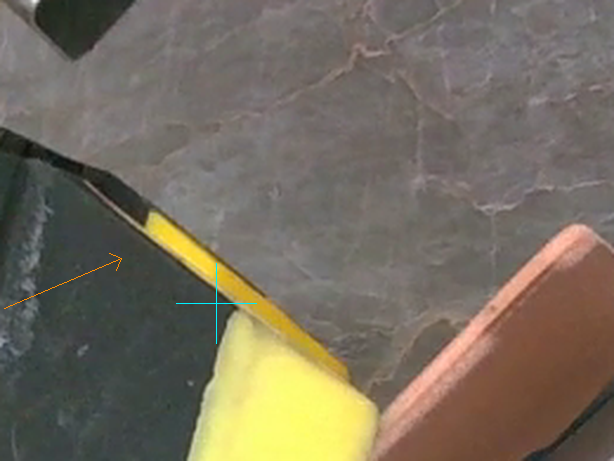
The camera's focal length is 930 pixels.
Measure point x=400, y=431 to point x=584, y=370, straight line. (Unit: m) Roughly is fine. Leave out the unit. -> 0.04
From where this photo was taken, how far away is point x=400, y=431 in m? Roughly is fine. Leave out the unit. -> 0.16
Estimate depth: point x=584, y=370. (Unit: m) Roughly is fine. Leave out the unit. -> 0.17
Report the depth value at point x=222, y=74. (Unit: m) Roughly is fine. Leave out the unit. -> 0.33
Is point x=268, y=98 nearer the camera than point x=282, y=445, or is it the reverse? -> point x=282, y=445
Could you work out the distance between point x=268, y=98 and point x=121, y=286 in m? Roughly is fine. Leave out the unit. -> 0.19
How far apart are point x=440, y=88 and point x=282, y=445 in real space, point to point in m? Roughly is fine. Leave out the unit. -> 0.16
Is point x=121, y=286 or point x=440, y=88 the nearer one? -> point x=121, y=286
